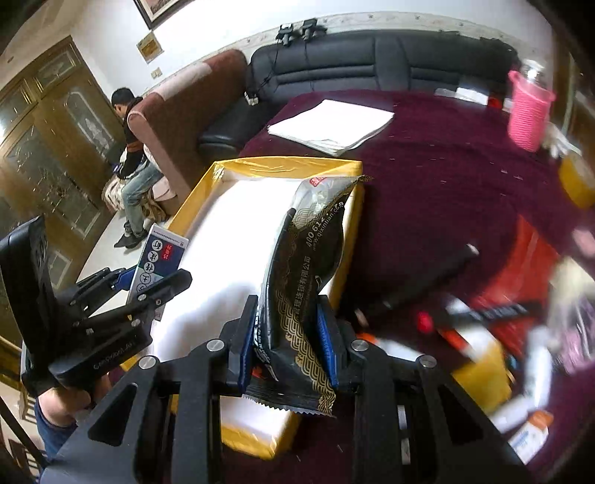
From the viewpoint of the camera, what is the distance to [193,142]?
1121 millimetres

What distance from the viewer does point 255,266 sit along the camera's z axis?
0.806 ft

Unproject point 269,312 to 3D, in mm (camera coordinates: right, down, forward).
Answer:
(-7, 25, 85)

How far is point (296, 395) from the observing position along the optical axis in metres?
0.07

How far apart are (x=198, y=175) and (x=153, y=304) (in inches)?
49.35

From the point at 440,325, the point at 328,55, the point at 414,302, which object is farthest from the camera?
the point at 328,55

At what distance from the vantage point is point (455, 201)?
223mm

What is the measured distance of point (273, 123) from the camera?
1.444 feet

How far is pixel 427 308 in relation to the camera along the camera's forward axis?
6.90 inches

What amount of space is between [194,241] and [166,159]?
39.52 inches

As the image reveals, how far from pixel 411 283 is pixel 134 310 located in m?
0.22

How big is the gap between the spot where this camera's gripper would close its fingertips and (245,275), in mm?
123

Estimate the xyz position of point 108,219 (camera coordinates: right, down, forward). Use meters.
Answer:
(-2.146, -0.311, 2.149)

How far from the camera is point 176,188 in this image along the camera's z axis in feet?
4.14

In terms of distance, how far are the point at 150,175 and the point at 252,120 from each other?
787 millimetres

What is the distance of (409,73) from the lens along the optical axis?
80.9 centimetres

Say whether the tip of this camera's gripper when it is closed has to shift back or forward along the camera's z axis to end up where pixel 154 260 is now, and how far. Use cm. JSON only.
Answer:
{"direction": "forward", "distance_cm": 3.6}

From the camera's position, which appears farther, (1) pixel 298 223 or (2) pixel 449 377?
(1) pixel 298 223

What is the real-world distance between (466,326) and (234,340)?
17.2cm

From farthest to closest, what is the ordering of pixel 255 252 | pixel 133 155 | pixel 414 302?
pixel 133 155 > pixel 255 252 > pixel 414 302

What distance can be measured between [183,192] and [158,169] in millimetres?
278

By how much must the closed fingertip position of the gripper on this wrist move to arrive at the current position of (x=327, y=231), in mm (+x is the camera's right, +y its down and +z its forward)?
(19, -43, -20)

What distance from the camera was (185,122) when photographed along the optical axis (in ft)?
3.37

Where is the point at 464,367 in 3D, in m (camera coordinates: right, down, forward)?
(0.152, 0.104, 0.131)

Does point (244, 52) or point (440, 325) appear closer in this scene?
point (440, 325)

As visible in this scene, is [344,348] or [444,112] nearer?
[344,348]

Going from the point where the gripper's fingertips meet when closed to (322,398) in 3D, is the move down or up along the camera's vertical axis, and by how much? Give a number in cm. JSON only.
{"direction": "down", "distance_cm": 1.9}
